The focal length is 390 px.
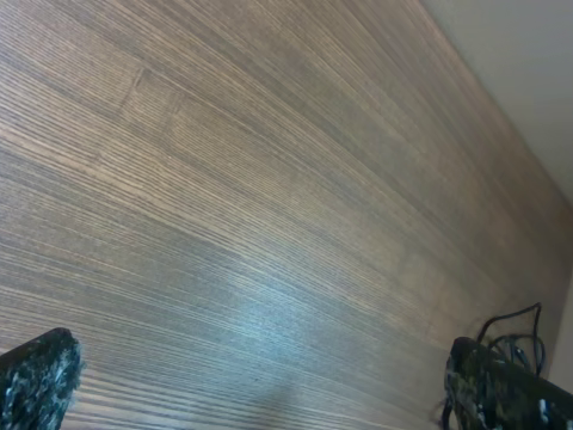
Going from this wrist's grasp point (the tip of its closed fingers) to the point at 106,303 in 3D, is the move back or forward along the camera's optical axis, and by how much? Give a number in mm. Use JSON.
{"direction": "forward", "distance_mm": 187}

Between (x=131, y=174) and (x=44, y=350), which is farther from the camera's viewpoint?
(x=131, y=174)

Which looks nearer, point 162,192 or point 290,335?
point 162,192

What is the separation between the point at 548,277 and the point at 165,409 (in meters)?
0.78

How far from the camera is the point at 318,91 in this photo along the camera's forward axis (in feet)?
1.30

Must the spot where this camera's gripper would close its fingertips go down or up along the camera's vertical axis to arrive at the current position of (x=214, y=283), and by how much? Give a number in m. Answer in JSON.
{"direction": "down", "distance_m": 0.026}

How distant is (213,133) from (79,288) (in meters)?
0.16

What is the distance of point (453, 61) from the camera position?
541 mm

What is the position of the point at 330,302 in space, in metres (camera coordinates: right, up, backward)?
(0.047, -0.096, -0.424)

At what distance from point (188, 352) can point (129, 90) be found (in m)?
0.22

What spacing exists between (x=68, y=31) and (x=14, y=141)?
84 millimetres

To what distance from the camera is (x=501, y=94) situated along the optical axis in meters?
0.60

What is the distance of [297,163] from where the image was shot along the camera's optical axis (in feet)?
1.27

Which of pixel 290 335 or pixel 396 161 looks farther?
pixel 396 161

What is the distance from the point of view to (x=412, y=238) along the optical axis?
50.8 centimetres

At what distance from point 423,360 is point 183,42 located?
0.49m

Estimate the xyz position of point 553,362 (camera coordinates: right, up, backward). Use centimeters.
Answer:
(55.3, -30.6, -82.3)

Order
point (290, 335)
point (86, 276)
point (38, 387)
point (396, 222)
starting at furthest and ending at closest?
point (396, 222), point (290, 335), point (86, 276), point (38, 387)

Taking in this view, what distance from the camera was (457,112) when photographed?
0.55 metres

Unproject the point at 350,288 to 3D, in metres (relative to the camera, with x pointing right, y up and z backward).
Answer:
(0.072, -0.083, -0.442)

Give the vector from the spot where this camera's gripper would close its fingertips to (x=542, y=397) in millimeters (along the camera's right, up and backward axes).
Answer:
(50, 3, 27)

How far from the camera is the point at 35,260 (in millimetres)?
252

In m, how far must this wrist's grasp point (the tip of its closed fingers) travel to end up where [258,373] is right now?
0.30

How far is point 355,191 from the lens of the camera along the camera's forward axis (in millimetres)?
438

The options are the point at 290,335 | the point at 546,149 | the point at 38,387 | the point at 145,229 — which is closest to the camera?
the point at 38,387

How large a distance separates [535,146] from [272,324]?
591 mm

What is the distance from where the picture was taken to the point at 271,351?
379 millimetres
